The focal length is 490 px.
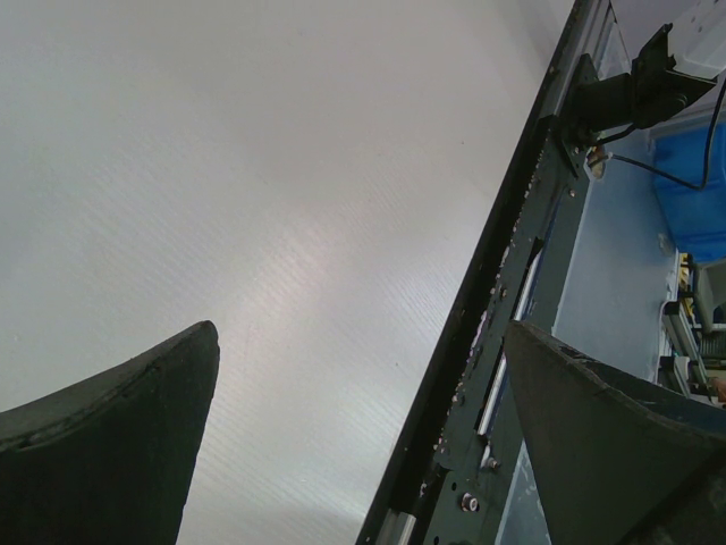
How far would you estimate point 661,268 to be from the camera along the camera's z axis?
2.942ft

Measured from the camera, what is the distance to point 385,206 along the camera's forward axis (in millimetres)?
356

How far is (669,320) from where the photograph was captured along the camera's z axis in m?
0.87

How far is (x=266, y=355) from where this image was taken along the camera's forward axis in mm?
272

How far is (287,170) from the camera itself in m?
0.29

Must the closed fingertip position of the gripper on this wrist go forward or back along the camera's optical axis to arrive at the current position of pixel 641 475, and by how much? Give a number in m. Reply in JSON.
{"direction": "back", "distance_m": 0.074}

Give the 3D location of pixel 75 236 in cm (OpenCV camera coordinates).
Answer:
(-12.3, -1.5, 20.9)

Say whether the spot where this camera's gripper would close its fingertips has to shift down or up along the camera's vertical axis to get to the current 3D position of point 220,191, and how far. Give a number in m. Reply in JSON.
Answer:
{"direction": "up", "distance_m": 0.062}

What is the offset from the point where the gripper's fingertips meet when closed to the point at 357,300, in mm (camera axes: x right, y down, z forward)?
(-3, 0, 177)

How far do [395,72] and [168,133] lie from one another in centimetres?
20.2

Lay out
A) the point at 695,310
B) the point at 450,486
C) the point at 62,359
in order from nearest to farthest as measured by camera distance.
the point at 62,359 → the point at 450,486 → the point at 695,310

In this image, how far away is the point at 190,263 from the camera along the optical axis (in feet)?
0.80

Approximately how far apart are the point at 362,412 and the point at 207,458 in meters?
0.11

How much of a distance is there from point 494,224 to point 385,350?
0.654 ft

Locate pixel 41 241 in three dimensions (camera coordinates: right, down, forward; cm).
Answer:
(-13.1, -1.3, 20.0)

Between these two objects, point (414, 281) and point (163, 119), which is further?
point (414, 281)

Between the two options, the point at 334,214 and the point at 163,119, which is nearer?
the point at 163,119

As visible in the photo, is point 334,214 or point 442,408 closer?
point 334,214

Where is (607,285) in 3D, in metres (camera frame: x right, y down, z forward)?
(0.339, 0.018, 0.671)

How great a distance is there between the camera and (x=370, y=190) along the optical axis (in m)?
0.35

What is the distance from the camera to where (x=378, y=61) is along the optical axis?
1.197 feet

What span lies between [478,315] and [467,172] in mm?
129

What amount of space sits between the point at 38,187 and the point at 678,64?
1.946ft

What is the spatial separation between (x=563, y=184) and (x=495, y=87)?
6.42 inches

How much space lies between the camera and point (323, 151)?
1.041ft

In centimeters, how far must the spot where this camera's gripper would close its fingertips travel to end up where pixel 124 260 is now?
13.2

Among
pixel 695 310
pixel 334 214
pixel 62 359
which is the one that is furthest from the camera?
pixel 695 310
